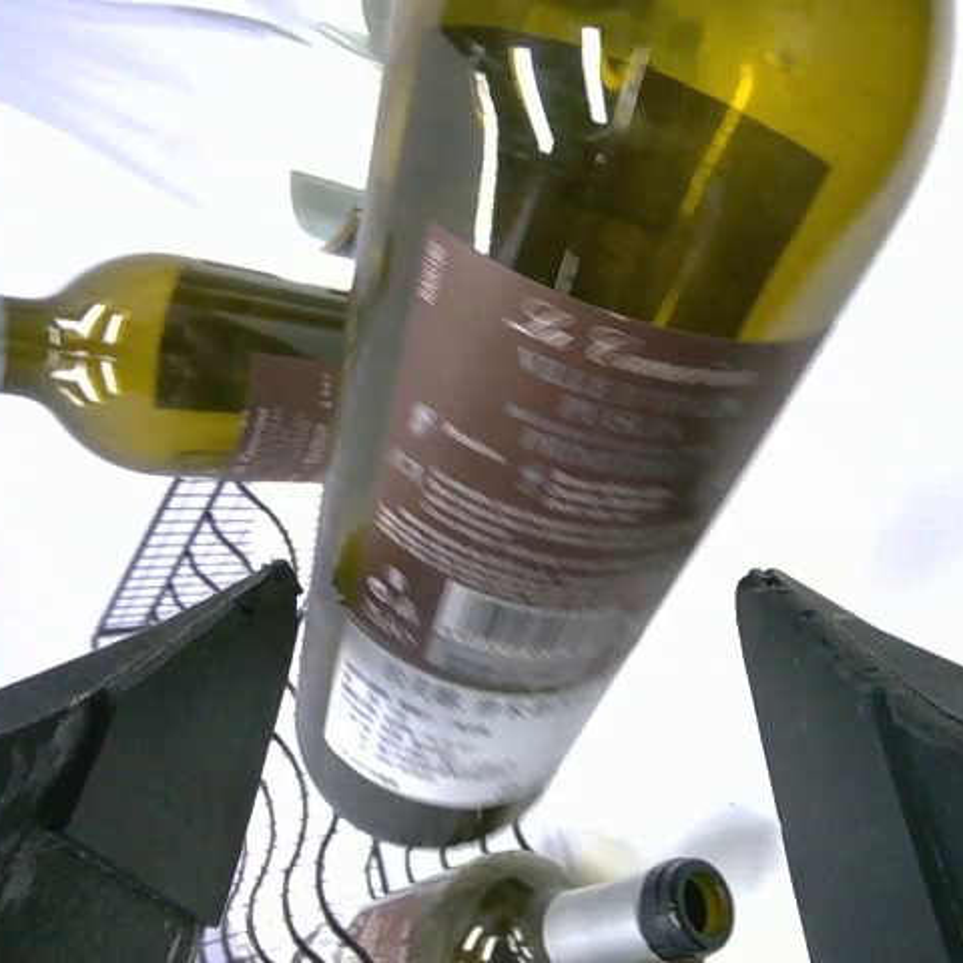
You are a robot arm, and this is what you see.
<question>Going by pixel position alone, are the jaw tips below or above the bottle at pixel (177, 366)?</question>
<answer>below</answer>
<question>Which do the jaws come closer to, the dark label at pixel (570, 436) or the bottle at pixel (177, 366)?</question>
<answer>the dark label</answer>
